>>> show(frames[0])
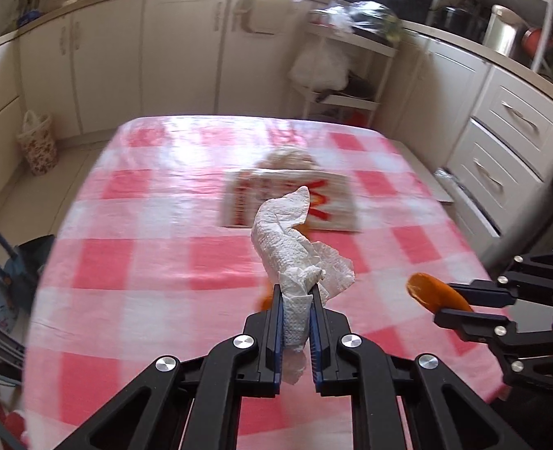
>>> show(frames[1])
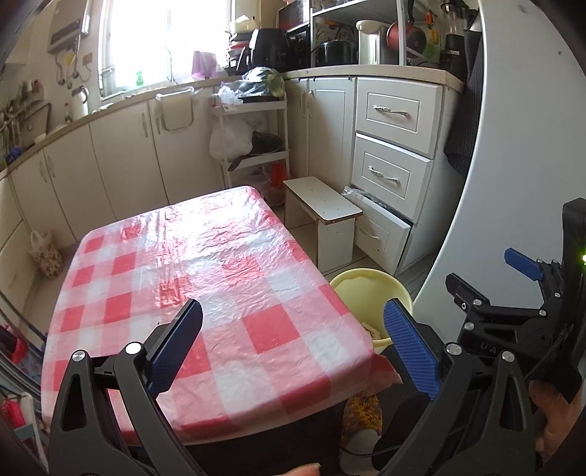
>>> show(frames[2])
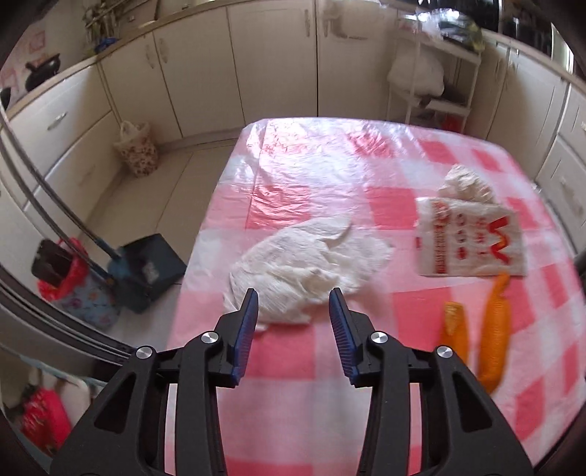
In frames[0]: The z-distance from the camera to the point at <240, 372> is 3 inches.
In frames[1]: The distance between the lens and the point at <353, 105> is 27 inches.
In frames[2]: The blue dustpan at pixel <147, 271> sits 25 inches from the camera.
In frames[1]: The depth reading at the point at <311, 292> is 12 inches.
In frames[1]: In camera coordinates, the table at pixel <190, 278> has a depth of 12 inches.
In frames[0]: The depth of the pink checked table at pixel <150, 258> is 8 inches.
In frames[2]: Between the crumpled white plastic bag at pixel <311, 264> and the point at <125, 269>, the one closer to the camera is the crumpled white plastic bag at pixel <311, 264>.
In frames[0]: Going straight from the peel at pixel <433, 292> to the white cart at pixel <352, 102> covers 39 inches.
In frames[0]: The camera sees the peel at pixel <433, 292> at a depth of 5 inches.
